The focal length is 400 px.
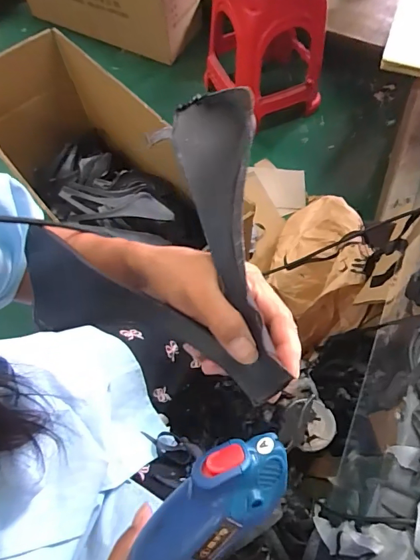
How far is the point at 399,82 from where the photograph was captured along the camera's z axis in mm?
1734

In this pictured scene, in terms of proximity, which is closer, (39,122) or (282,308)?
(282,308)

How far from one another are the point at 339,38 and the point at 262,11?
577 mm

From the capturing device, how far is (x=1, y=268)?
31.3 cm

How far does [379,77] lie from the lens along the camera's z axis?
172.5cm

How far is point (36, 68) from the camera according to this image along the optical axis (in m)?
1.22

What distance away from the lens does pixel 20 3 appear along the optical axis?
2.13 meters

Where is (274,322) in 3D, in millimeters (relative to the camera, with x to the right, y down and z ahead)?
(41, 27, 253)

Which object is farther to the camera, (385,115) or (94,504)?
(385,115)

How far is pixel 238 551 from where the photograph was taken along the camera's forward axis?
0.46 metres

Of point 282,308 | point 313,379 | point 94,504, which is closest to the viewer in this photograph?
point 282,308

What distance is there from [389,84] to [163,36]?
40.21 inches

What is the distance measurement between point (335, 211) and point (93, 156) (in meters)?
0.77

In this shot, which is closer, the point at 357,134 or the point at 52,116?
the point at 52,116

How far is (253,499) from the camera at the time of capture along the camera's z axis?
0.709 ft

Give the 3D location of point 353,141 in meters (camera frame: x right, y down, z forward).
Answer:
(0.664, -0.639, 1.832)

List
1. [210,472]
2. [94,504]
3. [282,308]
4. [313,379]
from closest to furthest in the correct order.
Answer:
[210,472], [282,308], [94,504], [313,379]

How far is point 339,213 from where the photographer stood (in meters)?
1.15

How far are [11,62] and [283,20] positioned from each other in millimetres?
872

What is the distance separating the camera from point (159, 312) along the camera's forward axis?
0.27 metres

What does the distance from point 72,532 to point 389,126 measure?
6.122ft

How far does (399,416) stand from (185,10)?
2.03 metres

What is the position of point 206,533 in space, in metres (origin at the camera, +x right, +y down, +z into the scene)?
(-0.002, 0.138, 0.216)
